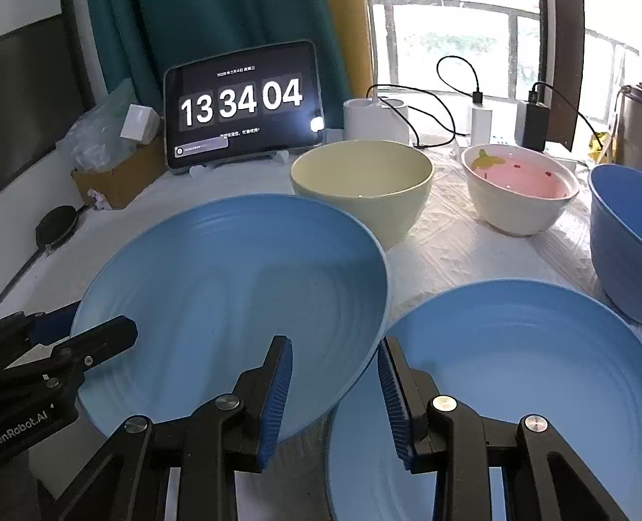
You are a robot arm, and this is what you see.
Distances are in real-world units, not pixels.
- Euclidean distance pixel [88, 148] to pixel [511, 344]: 0.532 metres.
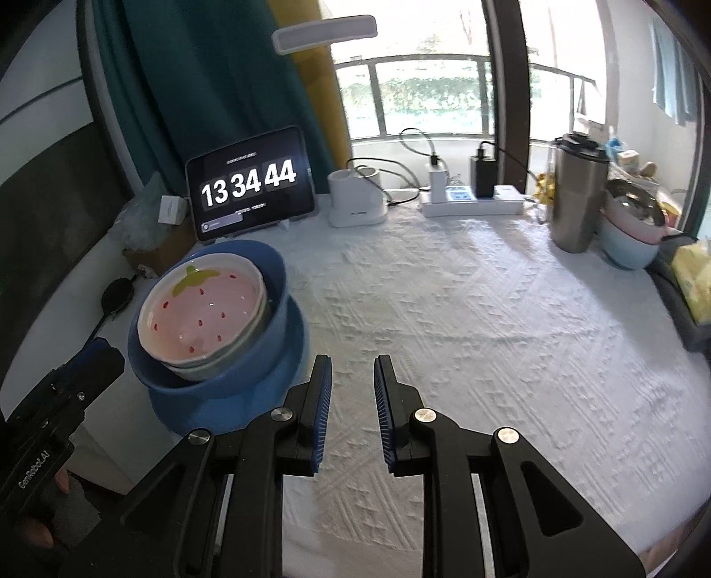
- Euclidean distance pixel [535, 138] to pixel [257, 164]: 2.114 metres.
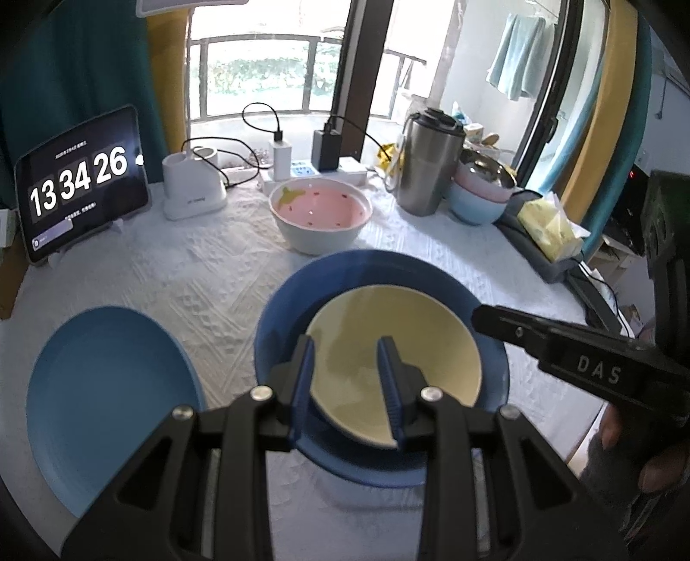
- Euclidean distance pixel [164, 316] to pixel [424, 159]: 0.382 metres.
